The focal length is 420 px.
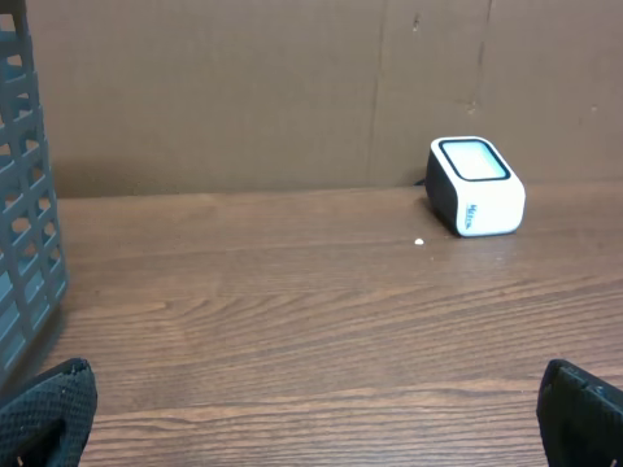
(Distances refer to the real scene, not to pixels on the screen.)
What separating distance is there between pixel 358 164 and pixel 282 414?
42.5 cm

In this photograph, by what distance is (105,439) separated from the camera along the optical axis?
0.28 metres

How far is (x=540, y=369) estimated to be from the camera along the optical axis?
325 mm

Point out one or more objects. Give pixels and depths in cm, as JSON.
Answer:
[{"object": "brown cardboard wall", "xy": [282, 90], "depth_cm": 57.6}]

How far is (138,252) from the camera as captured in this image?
480 millimetres

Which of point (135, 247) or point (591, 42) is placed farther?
point (591, 42)

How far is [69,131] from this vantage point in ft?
1.89

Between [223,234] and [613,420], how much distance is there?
0.47m

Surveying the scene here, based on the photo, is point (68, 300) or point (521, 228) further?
point (521, 228)

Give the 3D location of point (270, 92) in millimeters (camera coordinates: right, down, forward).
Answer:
(-56, -193, 577)

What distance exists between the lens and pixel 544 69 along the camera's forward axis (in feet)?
1.96

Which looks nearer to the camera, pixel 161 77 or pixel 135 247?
pixel 135 247

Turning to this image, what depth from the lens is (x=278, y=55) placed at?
554mm

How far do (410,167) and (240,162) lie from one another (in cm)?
25.8

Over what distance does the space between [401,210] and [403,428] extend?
336 mm

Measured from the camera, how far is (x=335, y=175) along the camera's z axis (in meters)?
0.64

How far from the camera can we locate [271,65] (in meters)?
0.56

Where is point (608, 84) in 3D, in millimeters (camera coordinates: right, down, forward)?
(438, -220, 618)
